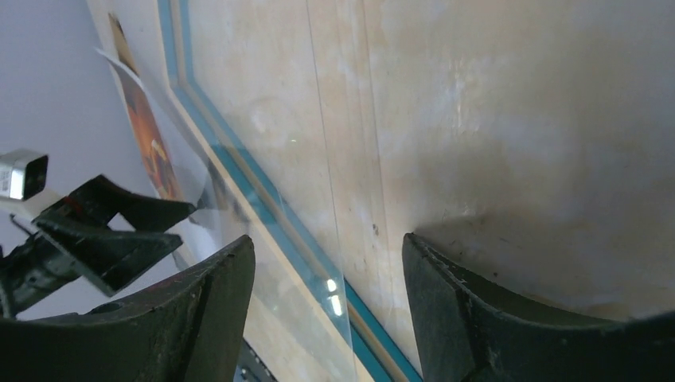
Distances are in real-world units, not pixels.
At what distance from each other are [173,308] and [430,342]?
7.5cm

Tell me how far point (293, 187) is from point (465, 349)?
15.9 cm

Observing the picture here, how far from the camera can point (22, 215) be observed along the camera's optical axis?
1.074 feet

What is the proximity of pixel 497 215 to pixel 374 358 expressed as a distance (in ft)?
0.400

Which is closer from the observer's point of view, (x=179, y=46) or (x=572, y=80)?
(x=572, y=80)

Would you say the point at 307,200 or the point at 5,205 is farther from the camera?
the point at 5,205

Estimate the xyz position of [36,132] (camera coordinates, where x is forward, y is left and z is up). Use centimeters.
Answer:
(66.6, 59.1, 11.9)

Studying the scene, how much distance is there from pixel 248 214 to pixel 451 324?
9.38 inches

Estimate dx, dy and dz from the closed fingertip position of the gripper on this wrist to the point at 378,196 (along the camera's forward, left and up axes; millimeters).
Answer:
(8, -22, 19)

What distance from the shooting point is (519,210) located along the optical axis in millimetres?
106

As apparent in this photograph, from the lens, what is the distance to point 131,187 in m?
0.786

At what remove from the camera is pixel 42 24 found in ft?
2.094

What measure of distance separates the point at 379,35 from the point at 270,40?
0.082 meters

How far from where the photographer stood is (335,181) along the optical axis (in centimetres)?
18.1

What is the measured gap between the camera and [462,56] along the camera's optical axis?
10.3cm

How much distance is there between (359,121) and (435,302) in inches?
3.25

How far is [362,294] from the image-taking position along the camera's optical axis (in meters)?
0.198

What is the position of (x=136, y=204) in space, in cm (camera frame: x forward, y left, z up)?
(42.4, 25.0, -1.3)

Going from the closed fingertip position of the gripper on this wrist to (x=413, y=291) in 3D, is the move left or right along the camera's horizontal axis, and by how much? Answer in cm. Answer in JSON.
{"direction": "right", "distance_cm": 3.2}

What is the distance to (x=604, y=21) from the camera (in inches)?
2.96

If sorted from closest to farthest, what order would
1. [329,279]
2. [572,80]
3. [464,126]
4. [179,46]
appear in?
[572,80] → [464,126] → [329,279] → [179,46]

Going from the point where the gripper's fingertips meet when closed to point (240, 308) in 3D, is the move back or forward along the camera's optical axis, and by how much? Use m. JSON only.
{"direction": "back", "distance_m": 0.025}

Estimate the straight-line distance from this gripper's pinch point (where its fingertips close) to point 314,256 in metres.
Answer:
0.083

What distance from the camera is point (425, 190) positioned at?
0.134 metres

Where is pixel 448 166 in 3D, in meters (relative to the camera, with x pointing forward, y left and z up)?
(0.122, -0.039, 0.009)

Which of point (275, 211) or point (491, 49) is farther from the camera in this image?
point (275, 211)

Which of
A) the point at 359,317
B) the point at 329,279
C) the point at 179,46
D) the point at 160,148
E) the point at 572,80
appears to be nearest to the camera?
the point at 572,80
